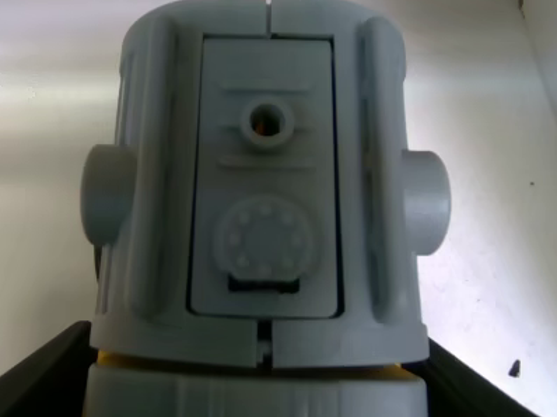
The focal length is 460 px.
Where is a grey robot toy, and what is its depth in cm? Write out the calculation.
Location: (261, 205)
Edges: (83, 217), (448, 217)
Size in the image = 448 - 83 = 365 px
Actual size ≈ 6.1 cm
Distance = focal length * actual size / size in the image = 460 * 6.1 / 365 = 7.7 cm
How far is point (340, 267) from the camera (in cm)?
7.3
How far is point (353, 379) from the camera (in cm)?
6.9
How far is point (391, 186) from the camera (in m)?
0.073
